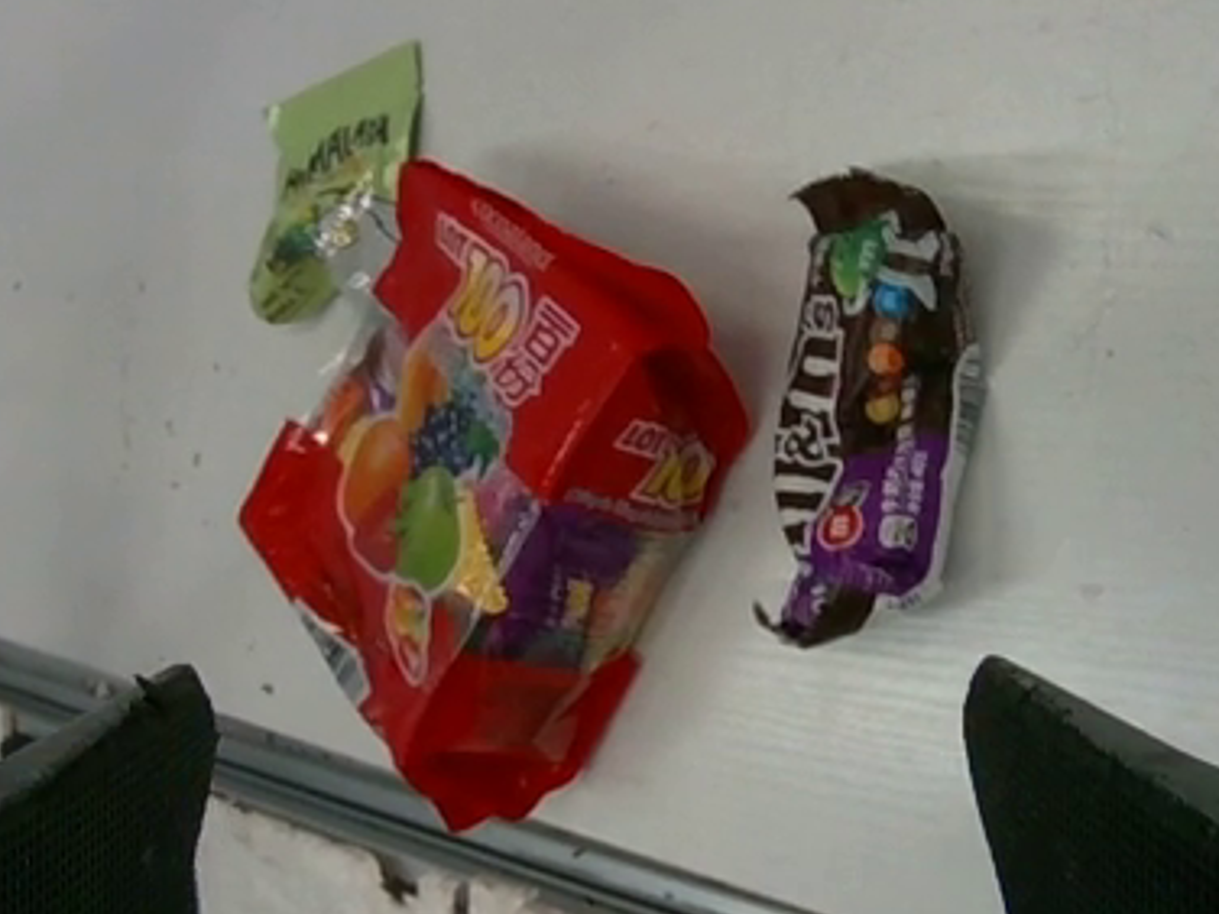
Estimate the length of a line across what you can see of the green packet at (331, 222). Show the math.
Physical span ≈ 8.8 cm
Edge pixels: (323, 308), (347, 72)
Apparent span = √((347 - 323)² + (308 - 72)²) = 237 px
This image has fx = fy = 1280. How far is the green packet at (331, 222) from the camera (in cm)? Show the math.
Depth = focal length · physical span / apparent span = 1280 · 8.8 / 237 = 47.5 cm
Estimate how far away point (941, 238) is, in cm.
28.9
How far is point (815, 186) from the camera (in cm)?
32.5
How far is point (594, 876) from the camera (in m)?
0.403
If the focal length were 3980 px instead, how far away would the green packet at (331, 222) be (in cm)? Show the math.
Depth = focal length · physical span / apparent span = 3980 · 8.8 / 237 = 147.8 cm
